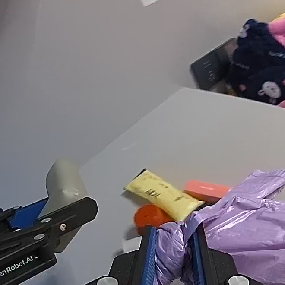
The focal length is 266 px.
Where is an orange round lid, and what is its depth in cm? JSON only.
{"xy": [149, 217], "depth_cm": 32.0}
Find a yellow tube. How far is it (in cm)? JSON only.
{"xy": [160, 196], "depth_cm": 35.1}
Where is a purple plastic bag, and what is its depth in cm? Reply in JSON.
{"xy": [255, 229], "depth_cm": 12.1}
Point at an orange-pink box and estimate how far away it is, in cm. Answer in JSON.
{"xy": [205, 189], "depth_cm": 33.4}
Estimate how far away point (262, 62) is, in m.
0.544
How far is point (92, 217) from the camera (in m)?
0.197
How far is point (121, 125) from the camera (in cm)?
57.2
